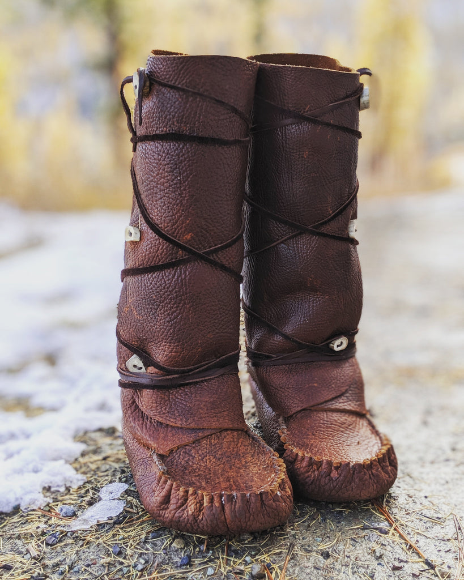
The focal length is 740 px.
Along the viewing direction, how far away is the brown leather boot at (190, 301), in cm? Around 60.3 cm
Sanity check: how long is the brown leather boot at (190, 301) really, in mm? Around 388 mm
